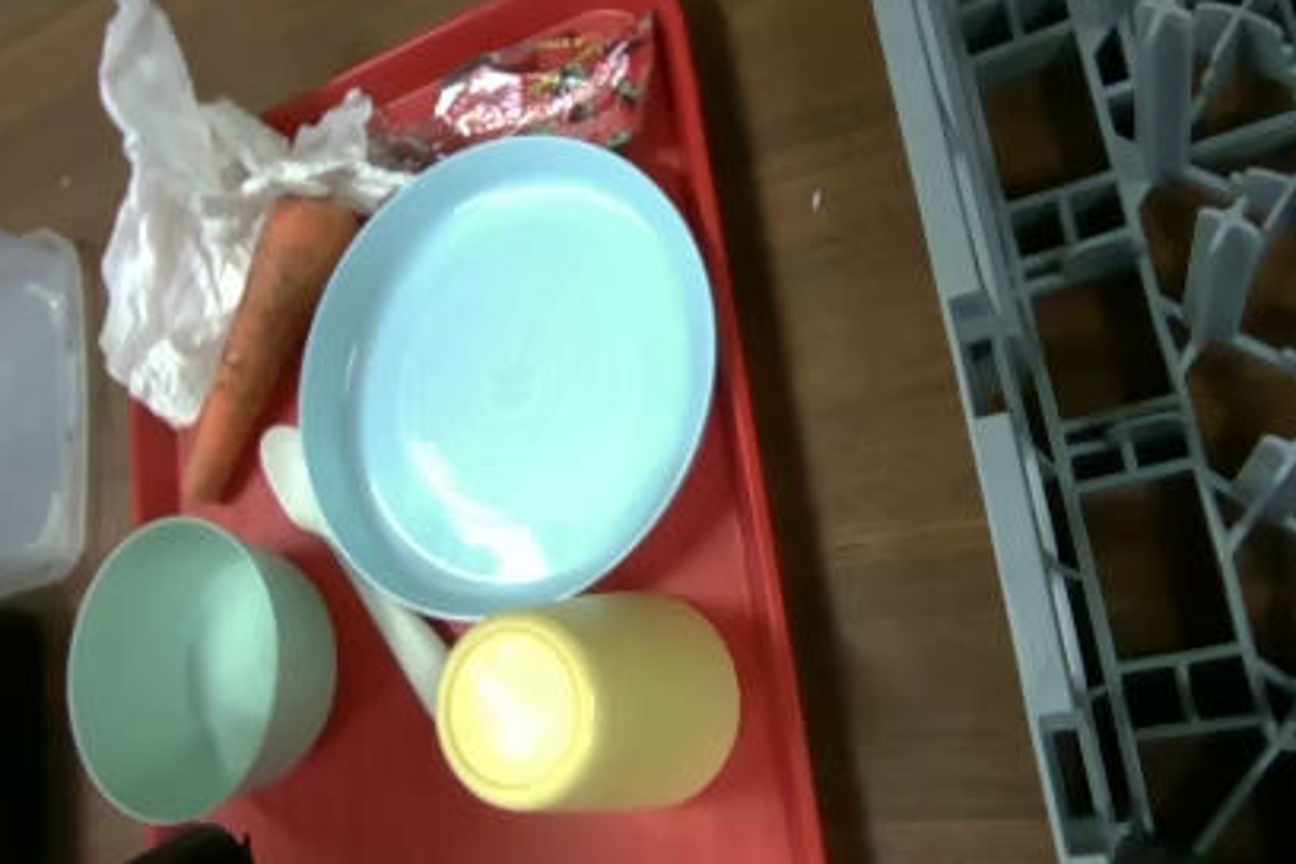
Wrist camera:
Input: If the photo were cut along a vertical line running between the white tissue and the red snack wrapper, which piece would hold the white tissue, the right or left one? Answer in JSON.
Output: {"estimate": "left"}
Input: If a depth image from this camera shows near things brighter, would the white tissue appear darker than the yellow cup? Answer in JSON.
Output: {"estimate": "yes"}
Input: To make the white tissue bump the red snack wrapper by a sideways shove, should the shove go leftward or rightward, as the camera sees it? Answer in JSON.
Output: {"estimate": "rightward"}
